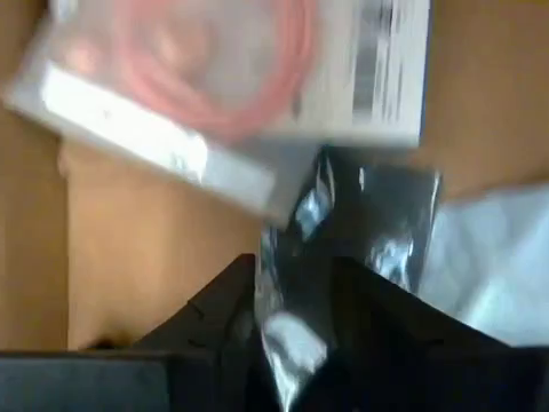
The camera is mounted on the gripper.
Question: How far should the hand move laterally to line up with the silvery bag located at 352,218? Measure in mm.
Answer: 25 millimeters to the right.

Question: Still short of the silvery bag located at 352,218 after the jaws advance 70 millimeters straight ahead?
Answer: No.

